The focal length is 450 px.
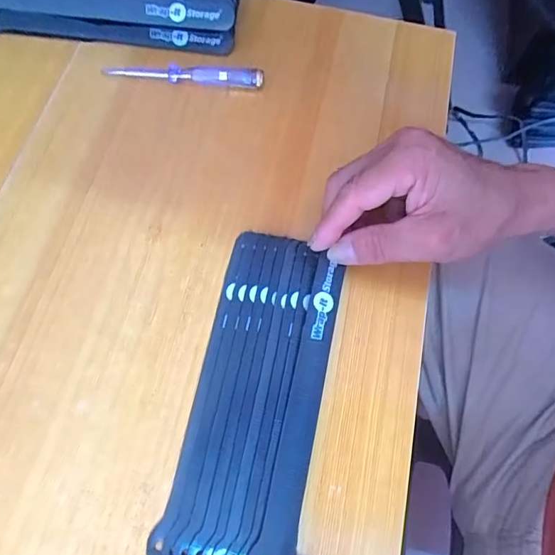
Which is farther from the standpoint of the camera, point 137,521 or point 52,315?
point 52,315

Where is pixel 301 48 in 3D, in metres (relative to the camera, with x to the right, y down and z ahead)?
(0.020, -0.185, 0.372)

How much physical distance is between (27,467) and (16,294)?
0.105 m

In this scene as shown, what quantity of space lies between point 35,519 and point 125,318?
118mm

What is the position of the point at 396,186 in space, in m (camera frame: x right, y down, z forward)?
(0.066, -0.050, 0.252)

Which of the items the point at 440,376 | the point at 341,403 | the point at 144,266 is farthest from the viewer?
the point at 440,376

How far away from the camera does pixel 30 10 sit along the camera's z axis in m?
0.358

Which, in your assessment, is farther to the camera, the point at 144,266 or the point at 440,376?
the point at 440,376

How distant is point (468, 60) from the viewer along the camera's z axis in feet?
3.302

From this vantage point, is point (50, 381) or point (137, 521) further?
point (50, 381)

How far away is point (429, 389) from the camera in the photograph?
41.2 cm

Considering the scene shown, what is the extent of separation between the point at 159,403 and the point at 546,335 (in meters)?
0.302

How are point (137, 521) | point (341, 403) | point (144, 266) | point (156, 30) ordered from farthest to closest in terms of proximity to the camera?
1. point (156, 30)
2. point (144, 266)
3. point (341, 403)
4. point (137, 521)

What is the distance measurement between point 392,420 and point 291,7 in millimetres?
340

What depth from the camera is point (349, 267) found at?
0.957 ft

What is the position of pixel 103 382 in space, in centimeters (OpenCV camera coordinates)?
(-10.4, 6.3, 27.2)

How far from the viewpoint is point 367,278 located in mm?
295

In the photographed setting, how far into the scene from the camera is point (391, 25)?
38.9 cm

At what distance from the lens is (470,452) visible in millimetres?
385

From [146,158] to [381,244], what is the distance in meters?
0.180

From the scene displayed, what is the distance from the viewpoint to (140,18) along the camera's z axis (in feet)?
1.149

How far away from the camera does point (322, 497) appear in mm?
252

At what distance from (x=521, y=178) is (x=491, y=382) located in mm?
186
